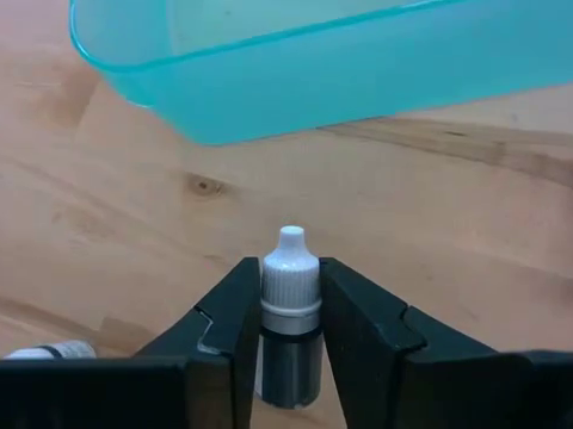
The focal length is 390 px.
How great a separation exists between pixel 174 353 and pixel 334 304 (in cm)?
4.6

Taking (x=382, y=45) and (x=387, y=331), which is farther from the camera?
(x=382, y=45)

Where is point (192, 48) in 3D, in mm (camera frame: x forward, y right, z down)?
(174, -43, -76)

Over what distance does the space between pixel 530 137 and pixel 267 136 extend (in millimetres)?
101

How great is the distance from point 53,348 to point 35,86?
0.125 m

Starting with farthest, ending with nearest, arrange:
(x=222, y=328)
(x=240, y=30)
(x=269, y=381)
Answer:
(x=240, y=30), (x=269, y=381), (x=222, y=328)

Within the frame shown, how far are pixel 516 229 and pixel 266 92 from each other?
0.103m

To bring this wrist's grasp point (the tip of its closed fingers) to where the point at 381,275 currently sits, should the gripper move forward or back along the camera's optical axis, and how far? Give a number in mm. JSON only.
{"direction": "forward", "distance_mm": 37}

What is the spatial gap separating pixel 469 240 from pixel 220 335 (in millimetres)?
115

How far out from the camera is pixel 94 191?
161 millimetres

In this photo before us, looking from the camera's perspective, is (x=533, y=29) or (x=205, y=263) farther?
(x=205, y=263)

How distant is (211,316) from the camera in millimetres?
70

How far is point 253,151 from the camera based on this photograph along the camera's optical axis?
0.161 metres

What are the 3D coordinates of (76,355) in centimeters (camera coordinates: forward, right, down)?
(13.0, -7.3, 5.0)

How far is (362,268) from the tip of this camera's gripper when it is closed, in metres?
0.045

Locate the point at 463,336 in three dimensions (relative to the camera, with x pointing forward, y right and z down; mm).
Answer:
(68, 30, 21)

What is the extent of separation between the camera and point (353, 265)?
14.8 cm

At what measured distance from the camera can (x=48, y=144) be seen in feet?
0.552

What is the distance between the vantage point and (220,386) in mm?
44

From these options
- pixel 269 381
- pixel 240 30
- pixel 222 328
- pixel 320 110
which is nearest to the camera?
pixel 222 328

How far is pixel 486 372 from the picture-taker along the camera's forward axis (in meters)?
0.044

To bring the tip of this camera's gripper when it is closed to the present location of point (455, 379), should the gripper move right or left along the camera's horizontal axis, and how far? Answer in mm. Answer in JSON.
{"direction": "right", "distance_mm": 18}

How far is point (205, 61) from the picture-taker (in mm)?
105

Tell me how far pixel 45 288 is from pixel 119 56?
0.322ft

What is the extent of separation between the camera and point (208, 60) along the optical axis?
0.105m

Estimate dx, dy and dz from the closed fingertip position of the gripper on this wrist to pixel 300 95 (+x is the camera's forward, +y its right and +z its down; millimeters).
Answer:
(23, 2, -59)

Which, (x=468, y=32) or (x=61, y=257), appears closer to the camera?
(x=468, y=32)
